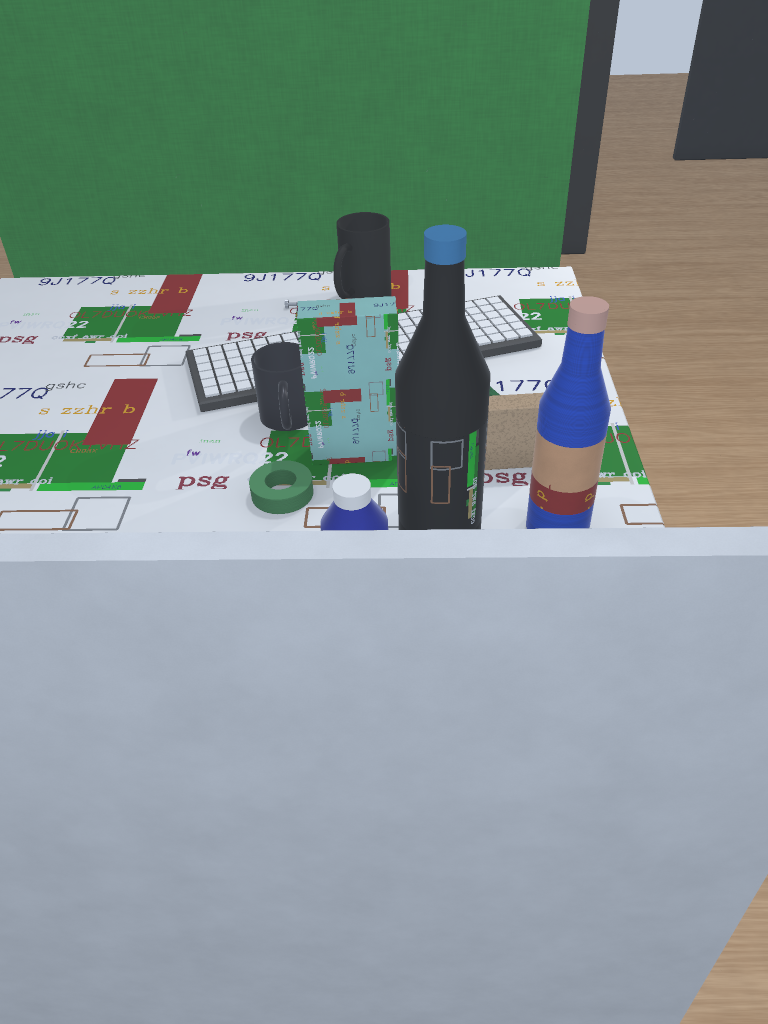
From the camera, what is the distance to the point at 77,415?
0.960 metres

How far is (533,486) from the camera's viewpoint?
2.454ft

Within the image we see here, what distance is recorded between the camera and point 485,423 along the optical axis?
0.665 metres

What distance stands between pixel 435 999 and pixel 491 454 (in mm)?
522

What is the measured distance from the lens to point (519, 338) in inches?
40.85

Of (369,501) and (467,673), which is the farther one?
(369,501)

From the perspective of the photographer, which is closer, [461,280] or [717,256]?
[461,280]

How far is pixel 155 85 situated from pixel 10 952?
112.7cm

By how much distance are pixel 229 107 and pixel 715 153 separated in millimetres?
3091

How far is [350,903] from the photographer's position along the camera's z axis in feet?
2.076

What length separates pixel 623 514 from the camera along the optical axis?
800 millimetres

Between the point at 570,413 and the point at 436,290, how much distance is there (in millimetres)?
162

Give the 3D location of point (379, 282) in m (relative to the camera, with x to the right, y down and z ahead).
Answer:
(-0.006, -0.312, 1.115)

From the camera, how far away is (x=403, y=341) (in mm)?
1035

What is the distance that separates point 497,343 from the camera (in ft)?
3.379

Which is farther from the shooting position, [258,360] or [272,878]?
[258,360]

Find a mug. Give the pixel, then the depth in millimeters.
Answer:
(280, 386), 869 millimeters

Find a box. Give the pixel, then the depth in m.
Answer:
(511, 430), 0.827 m

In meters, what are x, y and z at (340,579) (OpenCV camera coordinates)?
(-0.021, 0.033, 0.400)
